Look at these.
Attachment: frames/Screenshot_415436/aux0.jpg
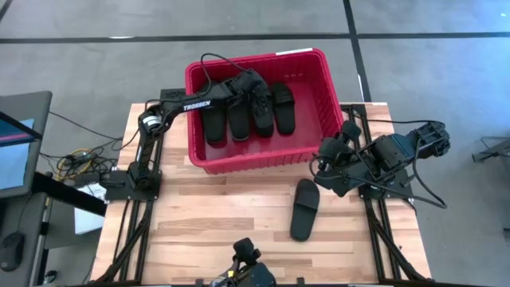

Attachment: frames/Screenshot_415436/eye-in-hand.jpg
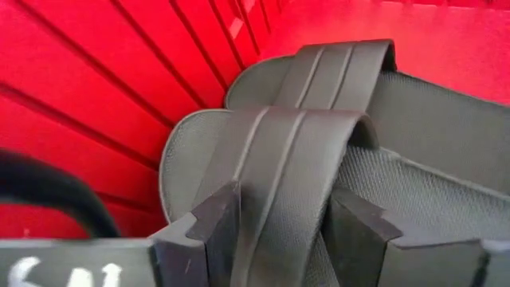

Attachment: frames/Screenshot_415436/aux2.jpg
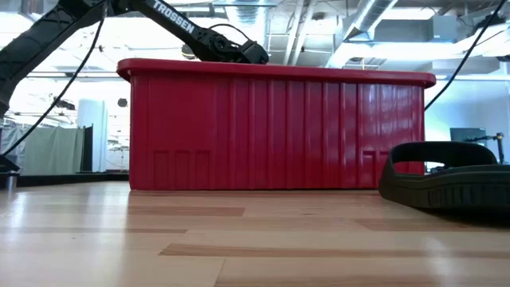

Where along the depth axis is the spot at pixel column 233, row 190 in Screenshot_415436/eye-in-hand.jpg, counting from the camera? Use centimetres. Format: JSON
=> {"answer_cm": 9.2}
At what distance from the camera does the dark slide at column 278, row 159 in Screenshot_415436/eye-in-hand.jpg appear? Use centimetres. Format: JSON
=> {"answer_cm": 10.3}
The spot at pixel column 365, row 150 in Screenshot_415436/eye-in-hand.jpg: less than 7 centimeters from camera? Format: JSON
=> {"answer": false}
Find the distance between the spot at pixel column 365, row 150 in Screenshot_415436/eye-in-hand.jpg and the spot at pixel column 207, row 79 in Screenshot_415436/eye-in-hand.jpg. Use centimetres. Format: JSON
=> {"answer_cm": 15.0}
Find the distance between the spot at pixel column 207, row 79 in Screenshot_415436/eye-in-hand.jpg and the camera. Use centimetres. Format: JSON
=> {"answer_cm": 22.2}
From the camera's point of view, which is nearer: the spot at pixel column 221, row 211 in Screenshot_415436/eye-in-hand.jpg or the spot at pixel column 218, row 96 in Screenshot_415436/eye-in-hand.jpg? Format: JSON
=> {"answer": "spot at pixel column 221, row 211 in Screenshot_415436/eye-in-hand.jpg"}
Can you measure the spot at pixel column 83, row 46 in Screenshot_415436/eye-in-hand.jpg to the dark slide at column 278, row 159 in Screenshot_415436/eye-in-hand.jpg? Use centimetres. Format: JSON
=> {"answer_cm": 11.3}
